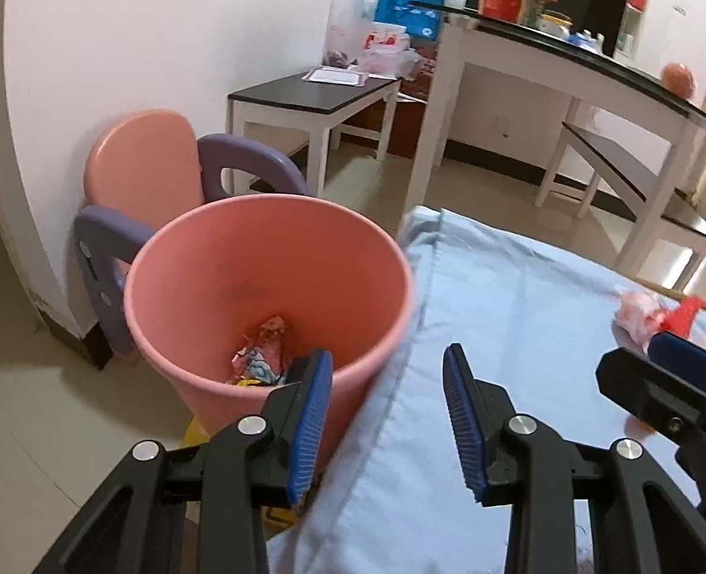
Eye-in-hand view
Prompt: Camera distance of the low black-topped side table near column 314, row 93 in centimeters?
Response: 97.2 cm

Prompt: Find the light blue cloth and give the pixel.
Response: column 511, row 322

Prompt: Does the photo show a pink bucket? Write 1 for yes and 0 for no.
Response: 1

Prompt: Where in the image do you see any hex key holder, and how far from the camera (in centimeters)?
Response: I don't see the hex key holder anywhere in the frame.

